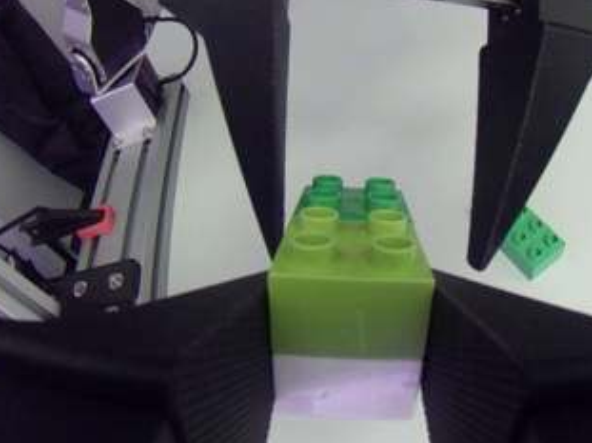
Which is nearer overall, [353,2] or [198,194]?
[198,194]

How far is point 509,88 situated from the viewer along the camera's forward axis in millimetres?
111

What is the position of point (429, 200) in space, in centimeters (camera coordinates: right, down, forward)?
(10.4, -1.5, 33.0)

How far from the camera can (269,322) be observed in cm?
8.9

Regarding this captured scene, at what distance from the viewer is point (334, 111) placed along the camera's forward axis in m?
0.426

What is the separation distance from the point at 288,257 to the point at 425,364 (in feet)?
0.123

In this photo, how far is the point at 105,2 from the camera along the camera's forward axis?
34.7 centimetres

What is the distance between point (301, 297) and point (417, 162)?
11.58 inches

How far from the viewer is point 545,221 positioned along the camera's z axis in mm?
283

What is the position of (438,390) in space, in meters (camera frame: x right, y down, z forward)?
(0.026, 0.034, 0.077)

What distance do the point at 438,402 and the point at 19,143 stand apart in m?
1.423

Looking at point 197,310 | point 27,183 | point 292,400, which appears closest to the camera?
point 197,310

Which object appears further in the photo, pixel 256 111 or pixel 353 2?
pixel 353 2

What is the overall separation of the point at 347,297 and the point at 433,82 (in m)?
0.381

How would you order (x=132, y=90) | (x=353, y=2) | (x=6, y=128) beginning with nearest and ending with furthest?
1. (x=132, y=90)
2. (x=353, y=2)
3. (x=6, y=128)

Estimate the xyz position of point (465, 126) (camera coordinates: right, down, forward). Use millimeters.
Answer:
(151, -84, 360)

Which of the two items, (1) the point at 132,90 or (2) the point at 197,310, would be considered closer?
(2) the point at 197,310

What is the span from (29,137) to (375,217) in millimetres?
1381

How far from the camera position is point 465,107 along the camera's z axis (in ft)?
1.227

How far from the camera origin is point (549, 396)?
0.120 ft

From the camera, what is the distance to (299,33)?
21.50 inches

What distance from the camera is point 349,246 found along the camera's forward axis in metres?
0.100

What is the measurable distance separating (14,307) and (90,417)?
22.7 cm
